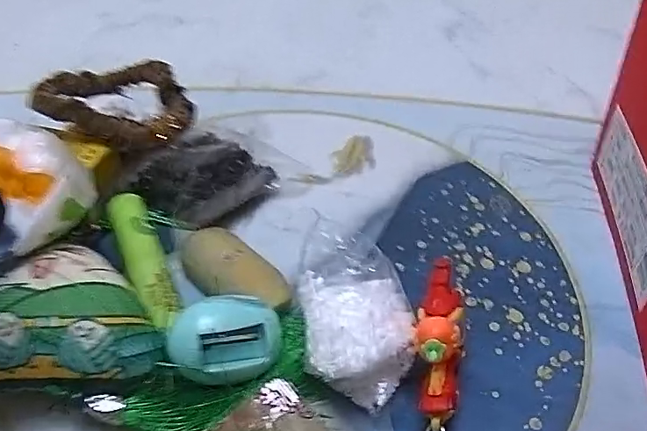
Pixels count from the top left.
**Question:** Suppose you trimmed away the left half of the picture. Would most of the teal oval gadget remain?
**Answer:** no

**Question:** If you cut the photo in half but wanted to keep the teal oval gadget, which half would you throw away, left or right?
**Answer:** right

